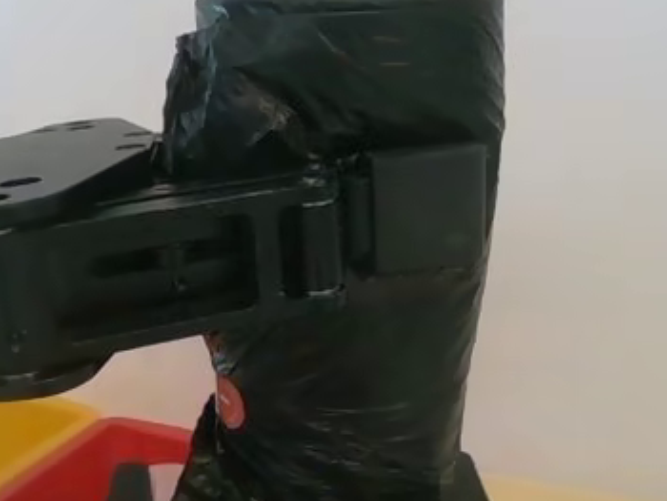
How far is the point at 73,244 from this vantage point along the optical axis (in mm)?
96

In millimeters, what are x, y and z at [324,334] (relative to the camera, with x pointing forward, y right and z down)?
(116, -1, 13)

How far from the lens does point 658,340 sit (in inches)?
16.76

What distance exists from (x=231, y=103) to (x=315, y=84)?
12 millimetres

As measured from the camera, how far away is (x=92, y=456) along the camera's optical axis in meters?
0.417

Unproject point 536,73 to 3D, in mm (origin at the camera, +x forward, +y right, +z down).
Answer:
(416, 106, -93)

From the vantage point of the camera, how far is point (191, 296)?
4.11 inches

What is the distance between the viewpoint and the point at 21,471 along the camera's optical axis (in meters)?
0.372

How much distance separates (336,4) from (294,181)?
24 millimetres

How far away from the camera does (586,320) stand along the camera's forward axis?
1.422 ft

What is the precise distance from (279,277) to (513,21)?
34.8 centimetres

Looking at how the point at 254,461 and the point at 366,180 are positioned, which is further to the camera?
the point at 254,461

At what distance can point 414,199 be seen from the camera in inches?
4.32

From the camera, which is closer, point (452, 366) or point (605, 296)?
point (452, 366)

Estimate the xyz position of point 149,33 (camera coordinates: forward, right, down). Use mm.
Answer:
(469, -114, -135)

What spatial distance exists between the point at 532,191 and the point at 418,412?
32.1cm

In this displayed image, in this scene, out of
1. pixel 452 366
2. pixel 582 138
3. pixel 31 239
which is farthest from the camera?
pixel 582 138

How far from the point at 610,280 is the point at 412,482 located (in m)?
0.312

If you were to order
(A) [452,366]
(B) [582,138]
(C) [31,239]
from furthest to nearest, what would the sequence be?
(B) [582,138]
(A) [452,366]
(C) [31,239]

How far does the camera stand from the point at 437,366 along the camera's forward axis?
12.4 centimetres

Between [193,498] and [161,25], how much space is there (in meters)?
0.379

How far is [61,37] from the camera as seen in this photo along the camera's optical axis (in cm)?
48.5

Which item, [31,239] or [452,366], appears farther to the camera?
[452,366]
